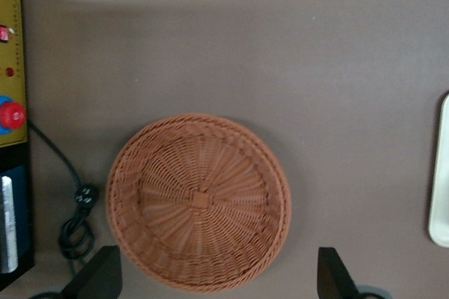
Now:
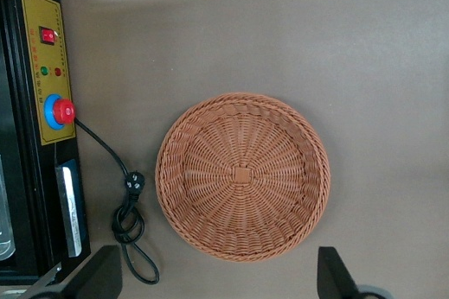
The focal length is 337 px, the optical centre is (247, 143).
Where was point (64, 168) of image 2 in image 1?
[4, 178]
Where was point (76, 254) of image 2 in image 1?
[10, 270]
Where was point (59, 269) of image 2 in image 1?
out of view
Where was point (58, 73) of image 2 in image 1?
[10, 74]
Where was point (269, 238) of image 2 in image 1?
[223, 269]
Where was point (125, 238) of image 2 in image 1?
[73, 253]
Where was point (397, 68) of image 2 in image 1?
[375, 103]
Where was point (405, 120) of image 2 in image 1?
[378, 158]
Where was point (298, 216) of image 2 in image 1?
[255, 249]
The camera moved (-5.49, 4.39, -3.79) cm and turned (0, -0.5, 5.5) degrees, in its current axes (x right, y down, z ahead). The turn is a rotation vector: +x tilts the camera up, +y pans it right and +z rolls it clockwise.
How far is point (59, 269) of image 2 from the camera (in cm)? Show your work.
In image 1: out of view, so can't triangulate
Depth ≈ 53.6 cm
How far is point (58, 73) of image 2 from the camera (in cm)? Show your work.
In image 1: (10, 74)
Lens distortion: small
With the camera's turn undone = (10, 74) rotated by (0, 0.5, -5.5) degrees = (9, 97)
Parallax in x = 9 − 58 = -49 px
Pixels from centre = 9 − 247 = -238 px
Depth = (focal length × move right − pixels from centre × move ahead) / parallax = (337 × (-5.49) − (-238) × (-3.79)) / (-49) = (-1850.13 − 902.02) / (-49) = -2752.15 / (-49) = 56.2 cm
